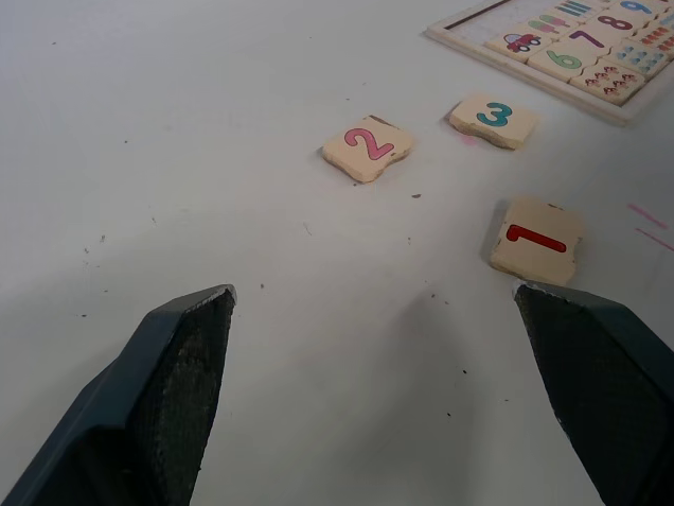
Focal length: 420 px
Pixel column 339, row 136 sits 0.18 meters from the camera.
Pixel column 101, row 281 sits 0.13 meters from the camera.
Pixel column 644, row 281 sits 0.15 meters from the camera.
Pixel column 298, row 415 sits 0.11 meters from the camera.
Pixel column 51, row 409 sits 0.11 meters from the camera.
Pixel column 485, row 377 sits 0.12 meters from the camera.
